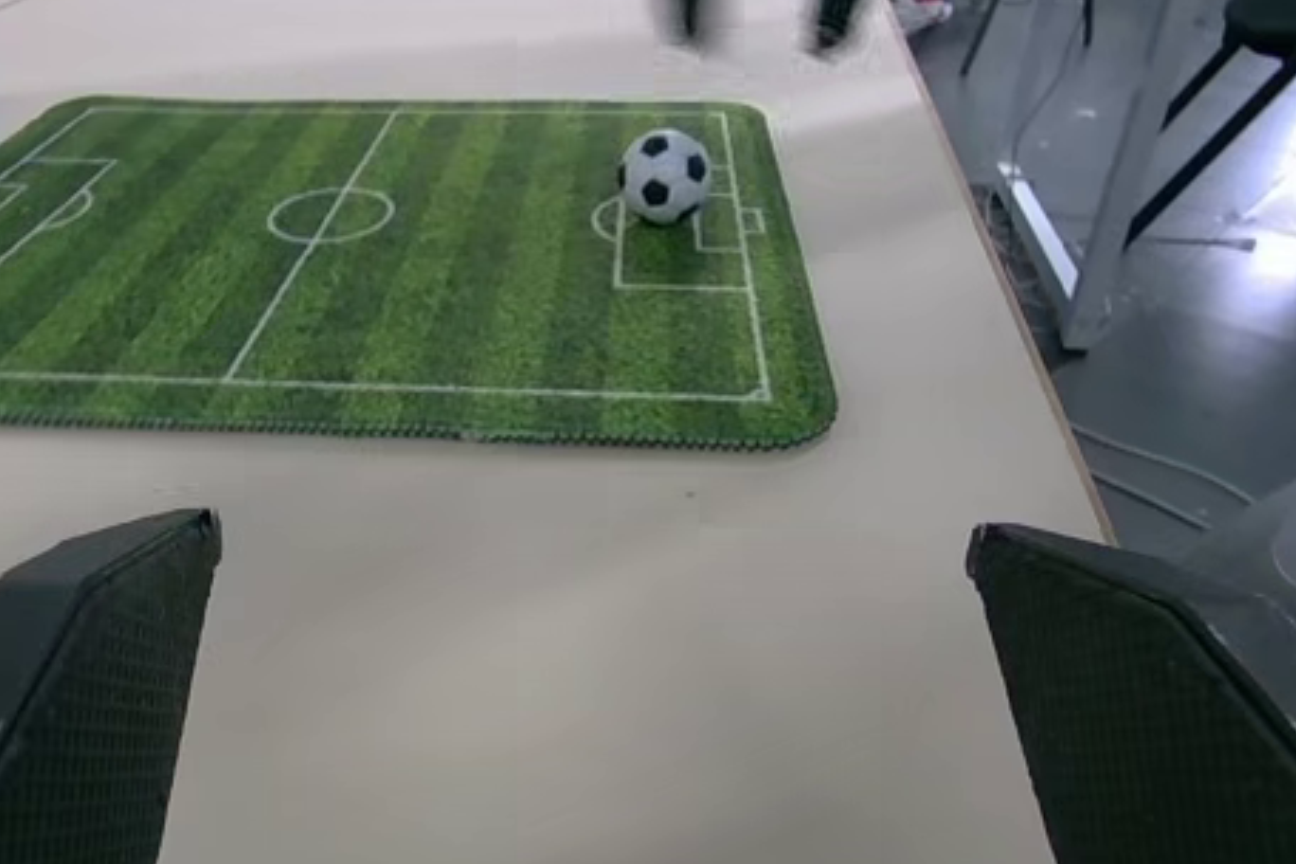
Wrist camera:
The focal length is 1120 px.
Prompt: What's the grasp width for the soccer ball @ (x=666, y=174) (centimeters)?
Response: Roughly 2.1 cm

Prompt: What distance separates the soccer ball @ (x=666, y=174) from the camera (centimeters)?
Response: Roughly 26.1 cm

